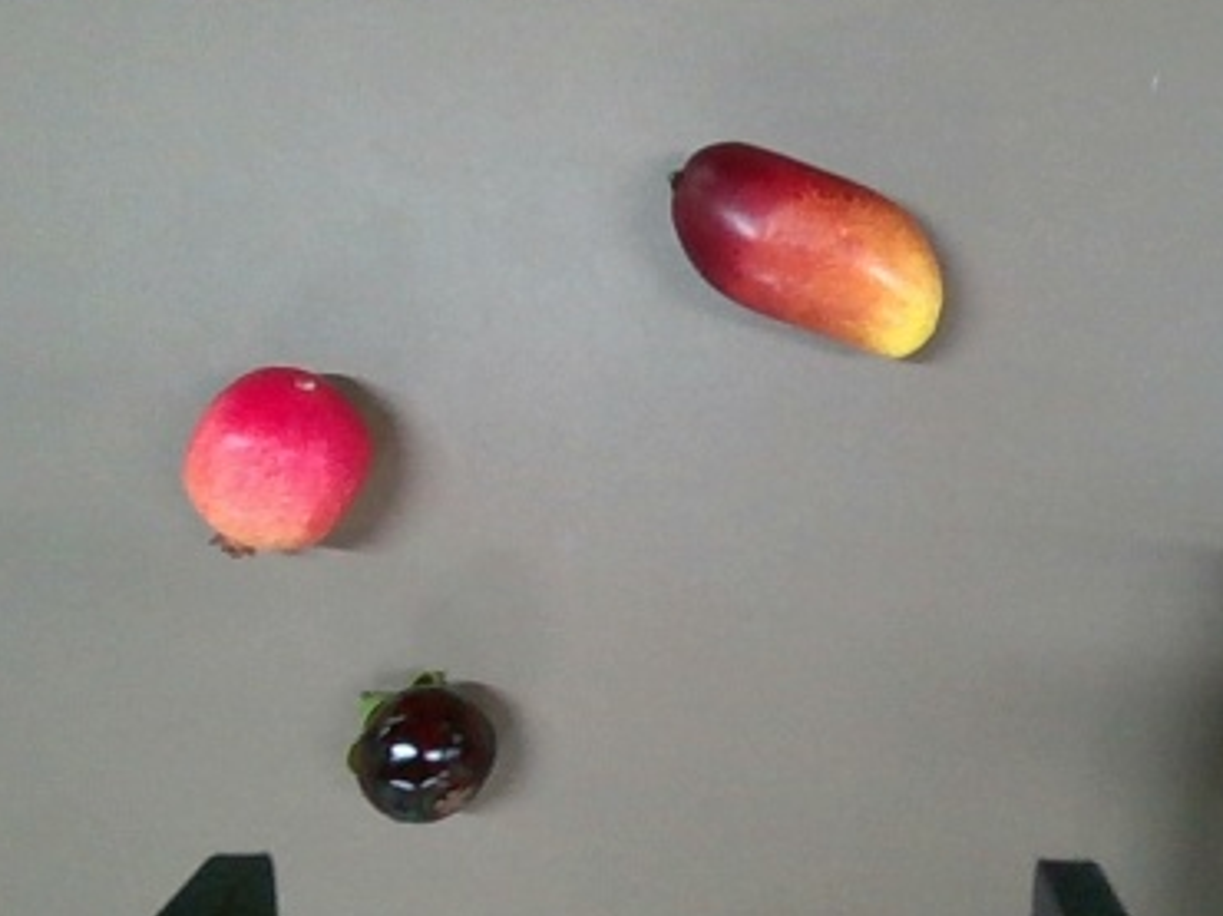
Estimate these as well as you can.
<question>Suppose the mango-like red-yellow fruit at (785, 236) leans over sideways onto the pinkish-red round fruit at (279, 451). Which side of the mango-like red-yellow fruit at (785, 236) should be propped, right or left, camera's view?</question>
<answer>Left.</answer>
<question>If the pinkish-red round fruit at (279, 451) and the mango-like red-yellow fruit at (785, 236) were swept leftward together in the camera's view, which of the mango-like red-yellow fruit at (785, 236) or the pinkish-red round fruit at (279, 451) would be at the back, liable to be bumped from behind?</question>
<answer>The mango-like red-yellow fruit.</answer>
